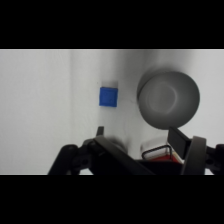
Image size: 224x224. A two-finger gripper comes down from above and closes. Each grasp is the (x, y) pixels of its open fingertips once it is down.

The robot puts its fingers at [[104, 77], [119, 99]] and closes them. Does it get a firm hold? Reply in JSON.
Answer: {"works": false, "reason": "slips"}

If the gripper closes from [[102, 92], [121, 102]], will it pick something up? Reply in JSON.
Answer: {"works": false, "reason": "finger_hits_object"}

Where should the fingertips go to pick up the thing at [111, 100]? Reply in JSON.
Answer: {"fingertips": [[97, 96], [120, 97]]}

